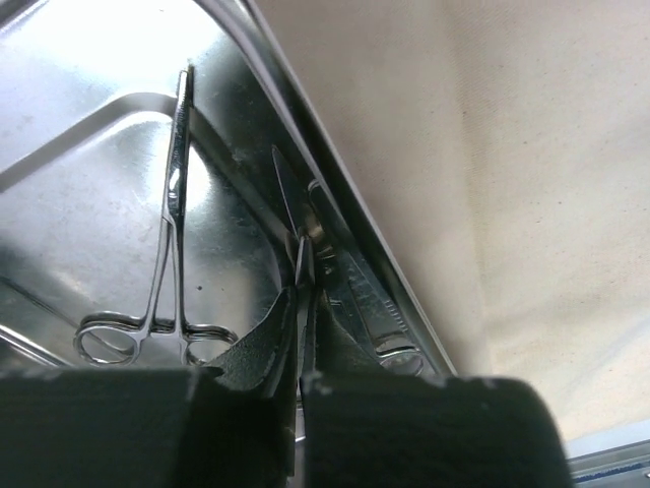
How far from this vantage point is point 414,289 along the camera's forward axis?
15.9 centimetres

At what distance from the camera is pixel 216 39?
0.307 feet

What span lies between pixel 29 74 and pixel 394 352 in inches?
6.44

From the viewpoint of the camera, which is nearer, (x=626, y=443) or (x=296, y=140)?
(x=296, y=140)

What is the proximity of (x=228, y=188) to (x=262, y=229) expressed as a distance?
0.018 metres

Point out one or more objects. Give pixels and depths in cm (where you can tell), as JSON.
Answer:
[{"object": "ring-handled forceps", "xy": [173, 233]}, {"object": "thin pointed instrument", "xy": [288, 198], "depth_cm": 12.5}]

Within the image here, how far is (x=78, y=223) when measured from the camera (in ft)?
0.410

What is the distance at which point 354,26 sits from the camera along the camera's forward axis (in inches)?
3.76

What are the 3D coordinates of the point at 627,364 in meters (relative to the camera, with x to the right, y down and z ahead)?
(0.169, 0.064, 0.218)

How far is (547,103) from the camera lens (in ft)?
0.371

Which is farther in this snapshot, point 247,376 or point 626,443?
point 626,443

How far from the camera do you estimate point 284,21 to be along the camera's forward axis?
93mm

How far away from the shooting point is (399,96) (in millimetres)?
108

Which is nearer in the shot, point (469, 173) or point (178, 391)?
point (178, 391)

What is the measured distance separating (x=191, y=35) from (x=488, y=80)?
0.252ft

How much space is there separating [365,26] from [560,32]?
0.166 ft

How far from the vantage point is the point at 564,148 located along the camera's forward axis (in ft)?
0.405

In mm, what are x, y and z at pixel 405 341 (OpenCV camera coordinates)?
(38, 42, 182)
